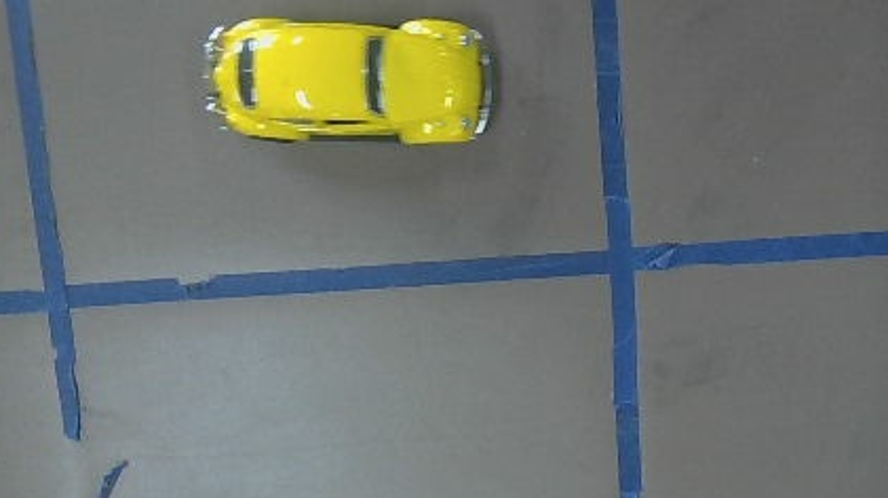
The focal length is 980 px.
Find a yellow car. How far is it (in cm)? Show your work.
Location: (285, 81)
Edge pixels: (207, 81), (490, 81)
Size in pixels = 490 − 207 = 283 px
Physical size ≈ 11.4 cm
Distance from the camera = focal length × physical size ÷ size in pixels = 980 × 11.4 ÷ 283 = 39.5 cm
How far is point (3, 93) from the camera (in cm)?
41.2
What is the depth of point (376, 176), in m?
0.413
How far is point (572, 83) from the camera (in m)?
0.403
